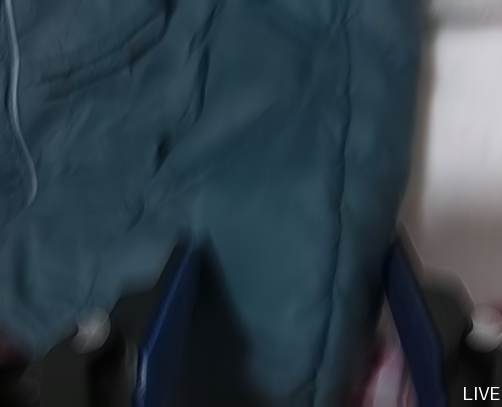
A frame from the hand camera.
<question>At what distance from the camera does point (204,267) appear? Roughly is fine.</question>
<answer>0.13 meters.</answer>
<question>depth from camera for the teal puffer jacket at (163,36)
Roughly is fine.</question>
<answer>0.21 meters.</answer>
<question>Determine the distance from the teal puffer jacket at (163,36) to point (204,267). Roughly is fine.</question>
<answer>0.13 meters.</answer>
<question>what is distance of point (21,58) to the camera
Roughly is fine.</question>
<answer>0.28 meters.</answer>
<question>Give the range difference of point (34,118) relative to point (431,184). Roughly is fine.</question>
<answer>0.14 meters.</answer>
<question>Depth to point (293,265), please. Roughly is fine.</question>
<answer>0.11 meters.</answer>
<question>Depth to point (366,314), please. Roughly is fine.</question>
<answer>0.11 meters.</answer>
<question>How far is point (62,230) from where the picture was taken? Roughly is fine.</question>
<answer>0.21 meters.</answer>
